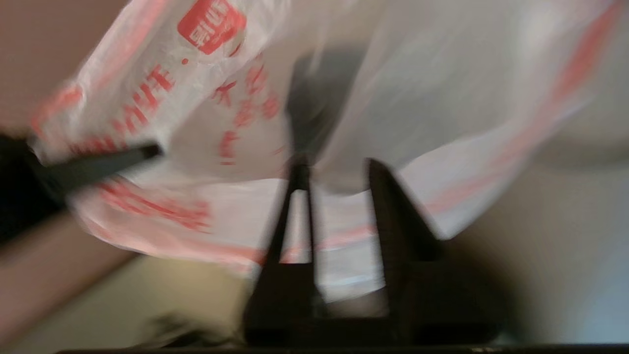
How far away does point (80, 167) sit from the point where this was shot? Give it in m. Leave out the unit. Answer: 0.216
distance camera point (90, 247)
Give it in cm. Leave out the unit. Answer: 69.2
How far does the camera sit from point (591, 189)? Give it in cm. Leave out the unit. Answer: 50.8
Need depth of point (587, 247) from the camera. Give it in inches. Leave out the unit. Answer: 21.7
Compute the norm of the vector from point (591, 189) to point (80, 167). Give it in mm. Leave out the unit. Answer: 678
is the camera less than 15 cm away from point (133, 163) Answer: no
